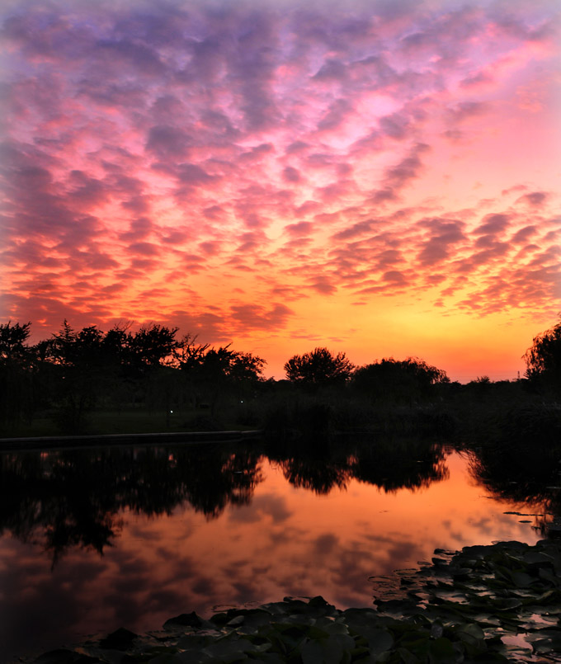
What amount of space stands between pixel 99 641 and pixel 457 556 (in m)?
4.78

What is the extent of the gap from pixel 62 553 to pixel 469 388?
7429 centimetres

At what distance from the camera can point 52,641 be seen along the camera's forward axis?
4.99 meters

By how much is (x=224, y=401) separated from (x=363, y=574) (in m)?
33.3

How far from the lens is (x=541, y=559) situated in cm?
677

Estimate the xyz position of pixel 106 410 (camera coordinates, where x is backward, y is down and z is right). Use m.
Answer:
(-42.53, 6.21, -13.75)

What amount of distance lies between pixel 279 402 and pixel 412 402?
20.4 meters

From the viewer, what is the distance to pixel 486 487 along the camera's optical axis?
14.7 m

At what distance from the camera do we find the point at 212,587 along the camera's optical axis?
650 cm

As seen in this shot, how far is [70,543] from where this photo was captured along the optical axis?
852 centimetres

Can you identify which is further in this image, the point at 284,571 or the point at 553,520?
the point at 553,520

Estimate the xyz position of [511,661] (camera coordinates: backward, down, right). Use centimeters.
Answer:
(-429, 263, 184)

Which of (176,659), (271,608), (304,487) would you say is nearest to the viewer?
(176,659)

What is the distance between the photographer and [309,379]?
79.9 meters

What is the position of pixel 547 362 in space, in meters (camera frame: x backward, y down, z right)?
(-29.64, 1.68, 14.73)

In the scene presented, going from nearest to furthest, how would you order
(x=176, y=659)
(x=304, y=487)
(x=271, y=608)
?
(x=176, y=659) < (x=271, y=608) < (x=304, y=487)

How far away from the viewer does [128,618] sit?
5.56 m

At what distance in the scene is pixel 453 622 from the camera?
200 inches

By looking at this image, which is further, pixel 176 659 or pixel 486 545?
pixel 486 545

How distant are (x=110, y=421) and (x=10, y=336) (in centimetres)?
2644

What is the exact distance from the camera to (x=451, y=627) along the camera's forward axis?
4738mm

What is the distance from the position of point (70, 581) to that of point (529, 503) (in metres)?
9.86

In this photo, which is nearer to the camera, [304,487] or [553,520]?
[553,520]
